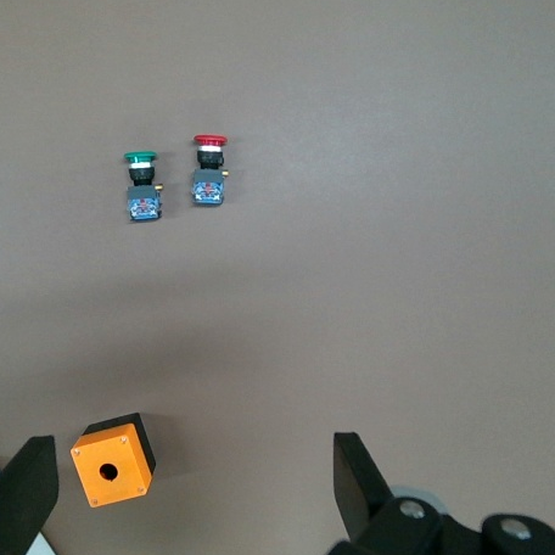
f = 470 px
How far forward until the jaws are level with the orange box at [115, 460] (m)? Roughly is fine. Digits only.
0.37

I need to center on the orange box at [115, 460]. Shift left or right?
left

